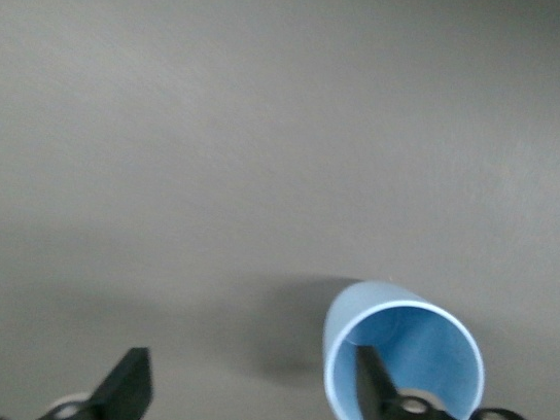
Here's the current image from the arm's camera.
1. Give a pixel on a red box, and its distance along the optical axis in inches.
not found
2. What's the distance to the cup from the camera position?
approx. 10.4 inches
